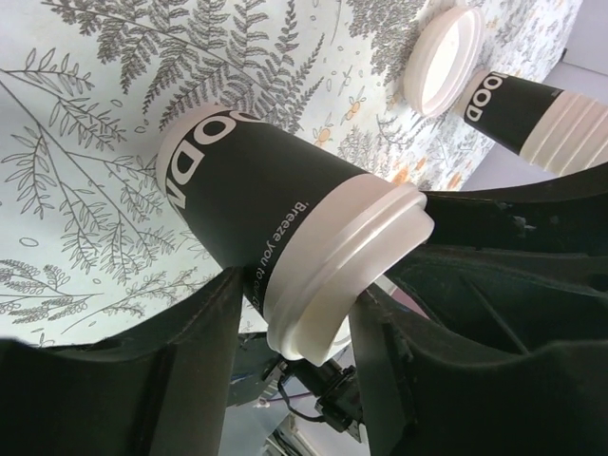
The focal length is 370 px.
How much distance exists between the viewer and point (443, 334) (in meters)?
0.081

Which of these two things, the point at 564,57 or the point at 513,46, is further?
the point at 564,57

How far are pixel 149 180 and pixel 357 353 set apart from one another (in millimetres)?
134

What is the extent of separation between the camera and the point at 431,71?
0.332m

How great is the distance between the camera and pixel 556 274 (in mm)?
137

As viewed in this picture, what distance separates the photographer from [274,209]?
0.130 meters

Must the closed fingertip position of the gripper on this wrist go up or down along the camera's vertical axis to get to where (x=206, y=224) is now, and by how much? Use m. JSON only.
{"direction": "up", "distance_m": 0.021}

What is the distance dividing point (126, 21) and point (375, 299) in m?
0.134

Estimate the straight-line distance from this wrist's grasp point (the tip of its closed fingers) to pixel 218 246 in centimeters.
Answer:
3.2

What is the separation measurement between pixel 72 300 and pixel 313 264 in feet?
0.494

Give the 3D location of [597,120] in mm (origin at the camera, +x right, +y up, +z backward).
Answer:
(308, 114, -377)

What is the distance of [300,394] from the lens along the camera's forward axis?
2.011 ft

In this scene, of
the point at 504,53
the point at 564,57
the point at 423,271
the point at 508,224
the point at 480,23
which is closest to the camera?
the point at 423,271

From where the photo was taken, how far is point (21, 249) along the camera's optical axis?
0.523 ft

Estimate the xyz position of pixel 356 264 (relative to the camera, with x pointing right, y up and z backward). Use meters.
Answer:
(0.019, -0.010, -0.118)

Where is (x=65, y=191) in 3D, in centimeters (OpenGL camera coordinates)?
(-10.0, 1.7, -15.9)

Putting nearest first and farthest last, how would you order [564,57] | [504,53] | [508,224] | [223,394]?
[223,394] → [508,224] → [504,53] → [564,57]

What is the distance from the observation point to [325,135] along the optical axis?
11.14 inches

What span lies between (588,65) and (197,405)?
1.007m

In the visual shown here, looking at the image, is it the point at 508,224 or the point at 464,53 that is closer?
the point at 508,224

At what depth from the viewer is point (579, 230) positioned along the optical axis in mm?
175

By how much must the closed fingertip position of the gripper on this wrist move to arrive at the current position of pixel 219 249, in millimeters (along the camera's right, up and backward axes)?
(-29, 11, 0)

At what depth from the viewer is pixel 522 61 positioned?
56.9 cm

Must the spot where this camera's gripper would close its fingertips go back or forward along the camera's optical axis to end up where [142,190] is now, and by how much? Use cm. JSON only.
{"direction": "forward", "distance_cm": 4.0}

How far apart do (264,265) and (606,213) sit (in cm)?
15.8

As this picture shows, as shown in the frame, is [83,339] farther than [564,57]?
No

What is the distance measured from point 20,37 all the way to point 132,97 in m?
0.043
